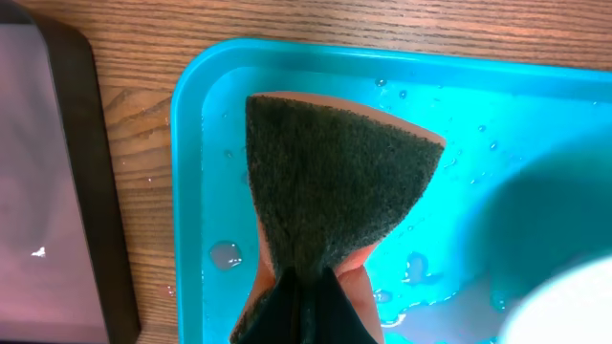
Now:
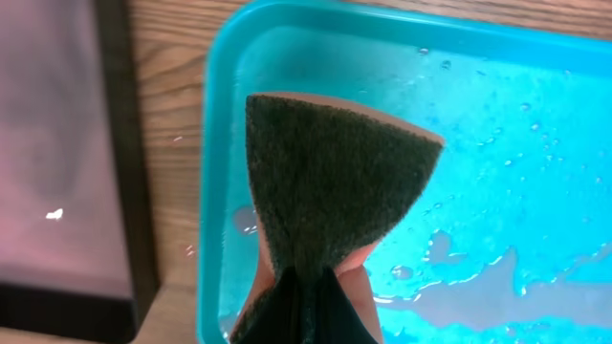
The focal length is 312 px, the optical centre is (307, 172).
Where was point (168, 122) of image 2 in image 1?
[139, 164]
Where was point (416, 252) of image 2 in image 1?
[394, 275]
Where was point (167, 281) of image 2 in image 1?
[148, 322]
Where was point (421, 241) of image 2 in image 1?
[397, 264]
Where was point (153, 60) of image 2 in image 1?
[120, 105]
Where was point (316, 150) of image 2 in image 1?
moved
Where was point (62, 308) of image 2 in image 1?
out of view
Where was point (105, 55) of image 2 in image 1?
[69, 106]
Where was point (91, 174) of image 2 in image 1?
[63, 220]
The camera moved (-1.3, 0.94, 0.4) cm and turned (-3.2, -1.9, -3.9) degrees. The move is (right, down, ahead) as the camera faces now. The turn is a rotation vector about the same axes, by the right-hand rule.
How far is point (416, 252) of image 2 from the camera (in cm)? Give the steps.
Match in image 1: (394, 275)
Lens distortion: small
With the camera's turn undone = (394, 275) rotated by (3.2, 1.9, 3.9) degrees = (397, 263)
Shift in x = 397 - 416 = -19 px
Pixels from centre = 397 - 307 = 90 px
Depth = (focal length * move right - pixels from centre * move ahead) / shift = (312 * (-1.3) - 90 * 0.4) / (-19) = (-405.6 - 36) / (-19) = -441.6 / (-19) = 23.2 cm
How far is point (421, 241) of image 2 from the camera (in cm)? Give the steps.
Match in image 1: (397, 264)
Lens distortion: small
With the camera's turn undone = (397, 264) rotated by (3.2, 1.9, 3.9) degrees = (401, 252)
Shift in x = 401 - 421 = -20 px
Pixels from centre = 401 - 307 = 94 px
Depth = (focal length * move right - pixels from centre * move ahead) / shift = (312 * (-1.3) - 94 * 0.4) / (-20) = (-405.6 - 37.6) / (-20) = -443.2 / (-20) = 22.2 cm
